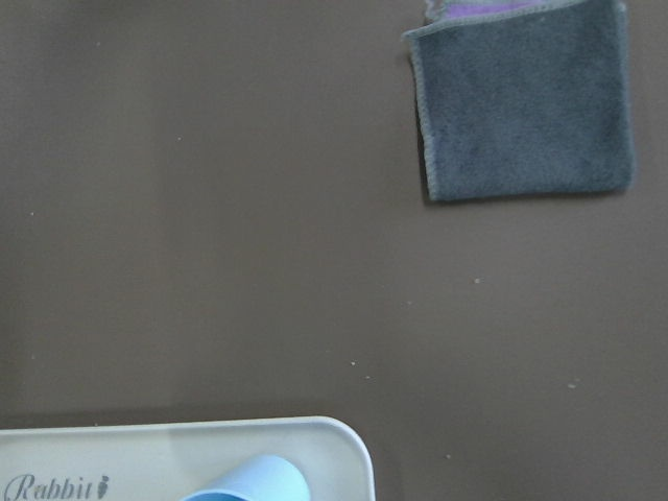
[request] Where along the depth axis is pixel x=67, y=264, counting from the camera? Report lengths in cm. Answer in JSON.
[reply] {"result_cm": 36.2}
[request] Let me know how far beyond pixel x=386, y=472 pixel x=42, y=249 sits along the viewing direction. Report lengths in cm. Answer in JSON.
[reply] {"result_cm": 5.6}
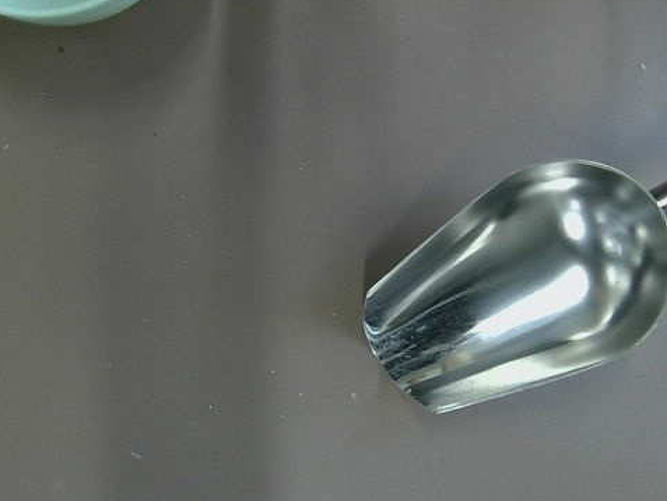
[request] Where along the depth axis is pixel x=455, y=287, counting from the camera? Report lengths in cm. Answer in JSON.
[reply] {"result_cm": 30.8}
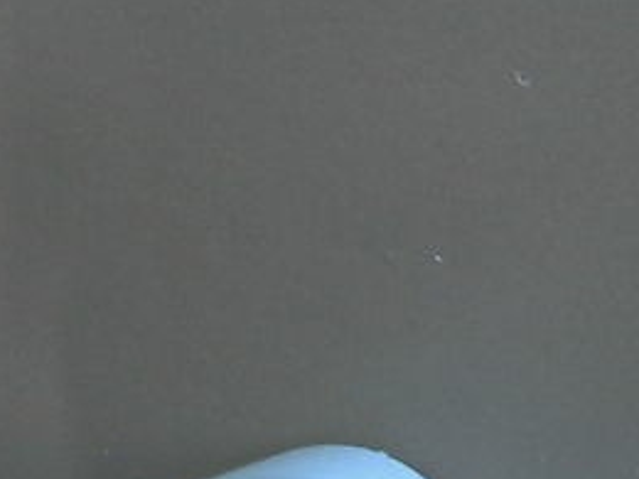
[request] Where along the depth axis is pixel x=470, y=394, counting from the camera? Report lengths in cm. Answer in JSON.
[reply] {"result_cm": 22.9}
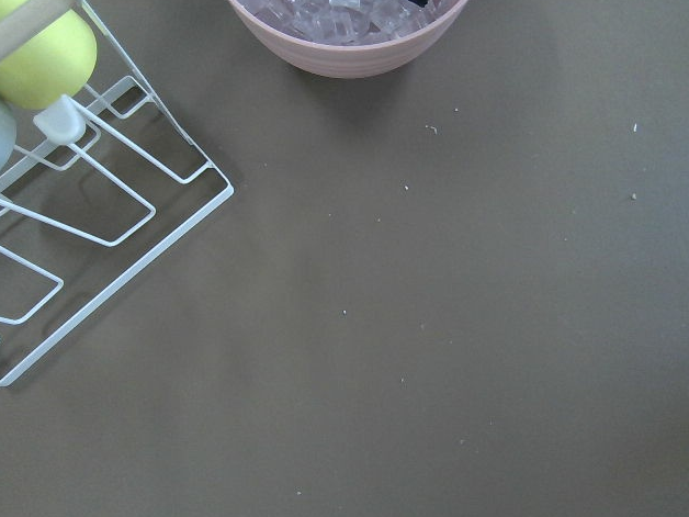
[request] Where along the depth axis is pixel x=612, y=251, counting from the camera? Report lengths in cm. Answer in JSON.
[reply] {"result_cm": 39.6}
